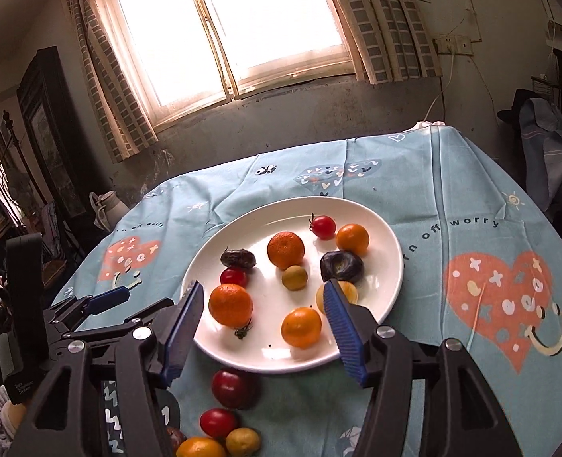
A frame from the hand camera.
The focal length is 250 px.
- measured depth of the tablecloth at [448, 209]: 27.5 cm
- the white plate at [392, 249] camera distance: 24.4 cm
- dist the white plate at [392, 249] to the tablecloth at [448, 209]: 12.1 cm
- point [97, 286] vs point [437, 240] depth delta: 10.5 cm
